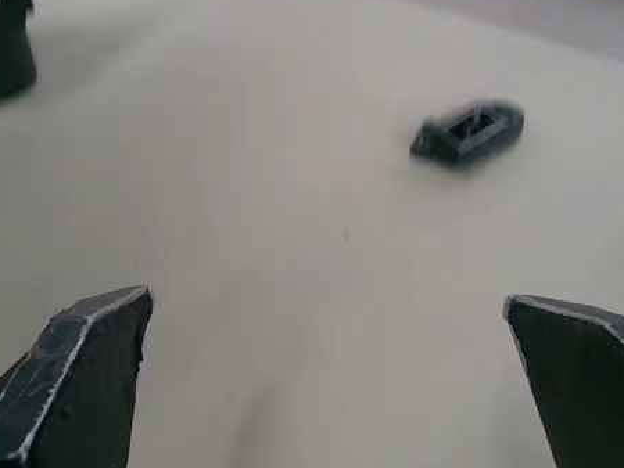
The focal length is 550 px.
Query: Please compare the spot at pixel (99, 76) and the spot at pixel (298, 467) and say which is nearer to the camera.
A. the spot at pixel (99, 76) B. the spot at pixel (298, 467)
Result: B.
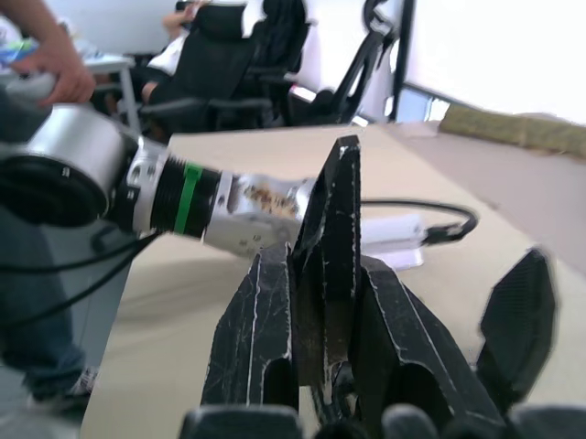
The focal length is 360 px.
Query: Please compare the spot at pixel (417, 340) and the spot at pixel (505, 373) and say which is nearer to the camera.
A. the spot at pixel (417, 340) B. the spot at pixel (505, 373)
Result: A.
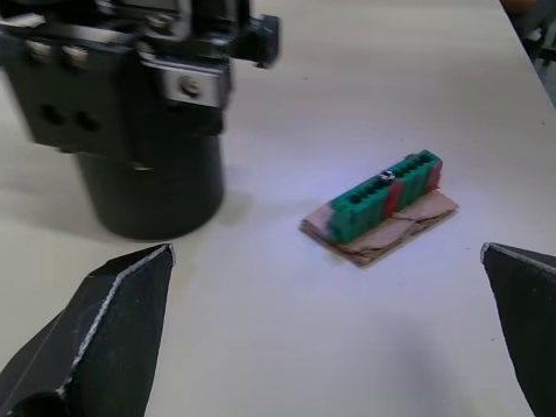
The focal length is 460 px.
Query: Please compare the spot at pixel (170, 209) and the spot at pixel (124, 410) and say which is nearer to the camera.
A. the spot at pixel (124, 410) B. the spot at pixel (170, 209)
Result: A.
